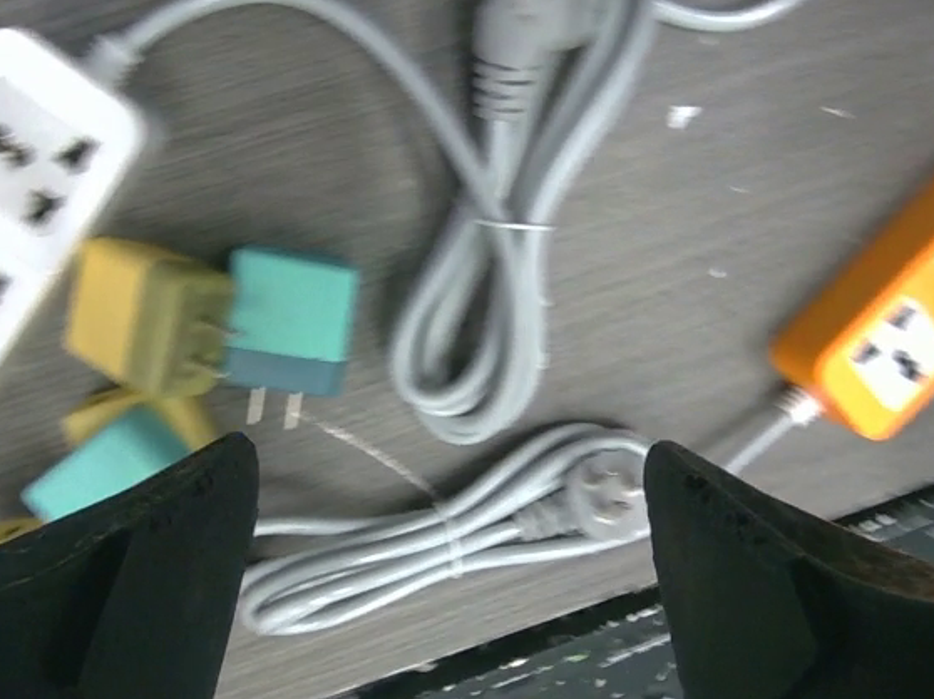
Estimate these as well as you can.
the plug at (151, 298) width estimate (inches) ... 2
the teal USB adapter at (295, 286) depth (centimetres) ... 23
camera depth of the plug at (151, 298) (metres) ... 0.21
